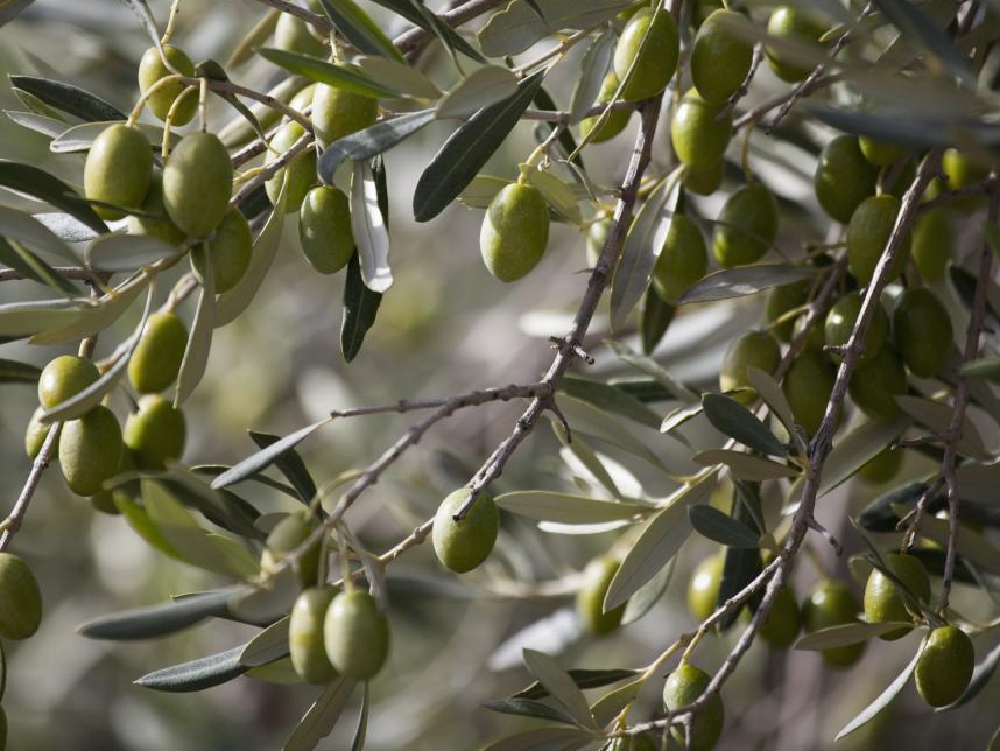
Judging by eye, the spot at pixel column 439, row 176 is 40 cm from the camera.
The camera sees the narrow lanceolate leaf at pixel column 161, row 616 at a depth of 35 cm.
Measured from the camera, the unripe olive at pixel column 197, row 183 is 36 cm away.
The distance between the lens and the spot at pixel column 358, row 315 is 42 cm.
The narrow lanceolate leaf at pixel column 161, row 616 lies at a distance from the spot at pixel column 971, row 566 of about 22 cm.
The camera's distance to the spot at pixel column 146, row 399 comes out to 43 cm.
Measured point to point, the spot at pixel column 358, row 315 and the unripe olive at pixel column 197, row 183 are 7 cm apart.
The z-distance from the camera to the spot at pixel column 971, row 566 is 46 cm.
